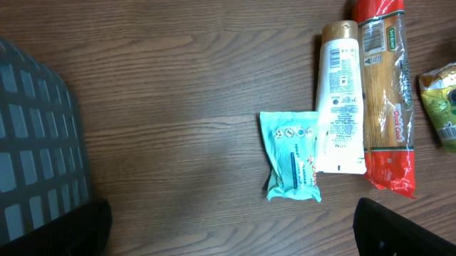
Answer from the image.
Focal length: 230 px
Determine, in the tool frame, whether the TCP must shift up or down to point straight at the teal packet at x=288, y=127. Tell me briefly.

You'd move down.

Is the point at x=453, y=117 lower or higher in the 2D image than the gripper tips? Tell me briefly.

The point at x=453, y=117 is higher in the 2D image.

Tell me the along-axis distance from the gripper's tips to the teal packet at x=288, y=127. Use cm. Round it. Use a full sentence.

In the pointing direction, the distance still to close between the jaws and the teal packet is 22 cm.

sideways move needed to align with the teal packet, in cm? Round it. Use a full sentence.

Seen from the wrist camera, the teal packet is offset from the fingertips by 8 cm right.

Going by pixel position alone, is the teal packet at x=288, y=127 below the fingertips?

No.

